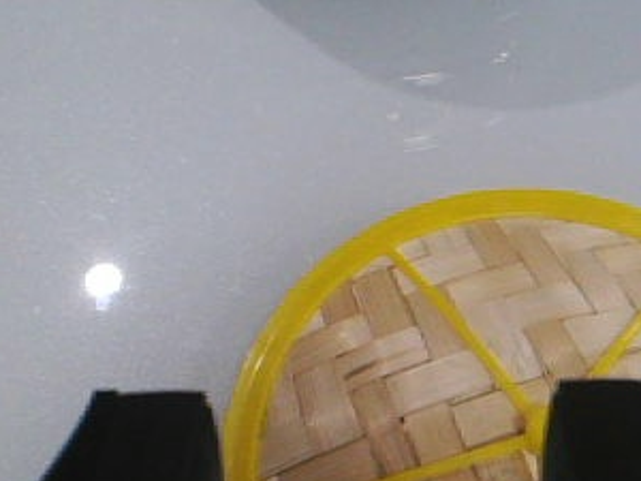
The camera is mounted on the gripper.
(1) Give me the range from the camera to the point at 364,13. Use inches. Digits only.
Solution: 19.7
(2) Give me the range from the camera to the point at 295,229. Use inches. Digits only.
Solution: 17.5
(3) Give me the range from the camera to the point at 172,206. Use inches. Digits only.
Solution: 17.8
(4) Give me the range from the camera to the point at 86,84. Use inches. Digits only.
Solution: 19.2
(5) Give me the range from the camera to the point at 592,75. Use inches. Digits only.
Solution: 18.6
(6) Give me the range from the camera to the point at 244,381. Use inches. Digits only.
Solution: 15.3
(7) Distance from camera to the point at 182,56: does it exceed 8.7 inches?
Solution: yes
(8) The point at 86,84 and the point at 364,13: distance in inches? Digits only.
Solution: 5.3
